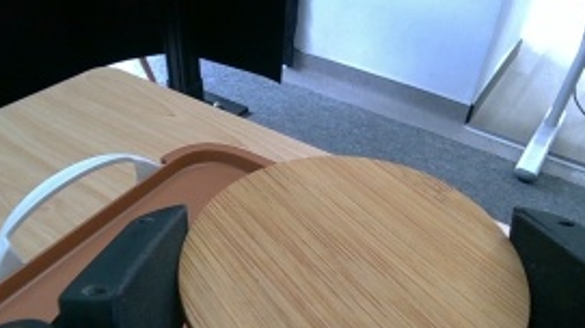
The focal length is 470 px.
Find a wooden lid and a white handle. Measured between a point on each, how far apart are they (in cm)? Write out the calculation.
Wooden lid: pixel (355, 292), depth ~ 7.4 cm
White handle: pixel (5, 260), depth ~ 19.6 cm
Difference across the image ~ 13.4 cm
Depth difference = 19.6 - 7.4 = 12.2 cm
Total distance = sqrt(difference across the image**2 + depth difference**2) = sqrt(13.4**2 + 12.2**2) = 18.1 cm
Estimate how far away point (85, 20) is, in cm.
126.5
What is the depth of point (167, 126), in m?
0.47
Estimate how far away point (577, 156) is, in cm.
163.1
